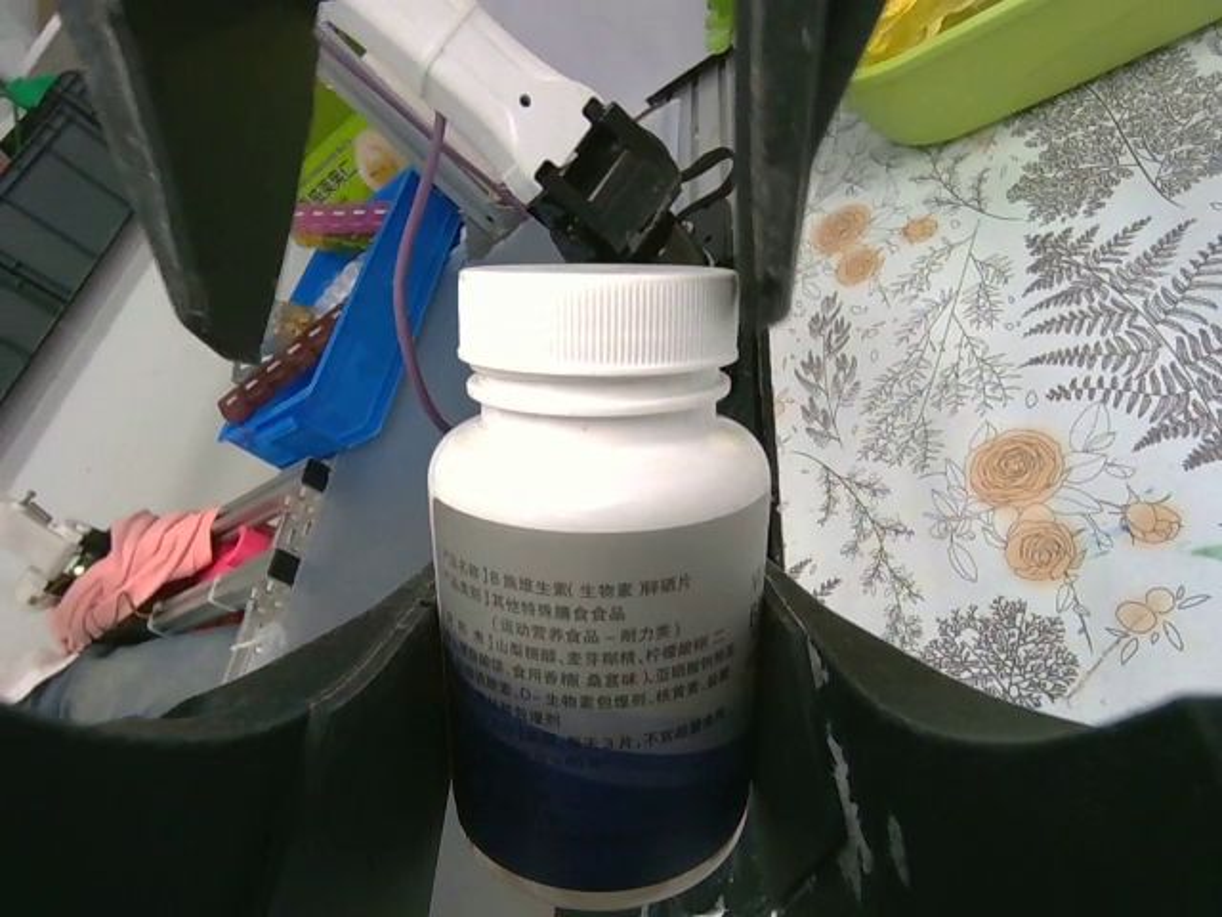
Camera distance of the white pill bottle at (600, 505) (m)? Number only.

0.091

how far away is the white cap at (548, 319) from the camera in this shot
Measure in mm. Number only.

89

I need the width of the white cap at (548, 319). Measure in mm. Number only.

13

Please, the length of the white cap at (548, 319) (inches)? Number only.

1.4

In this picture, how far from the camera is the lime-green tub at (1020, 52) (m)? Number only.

0.390

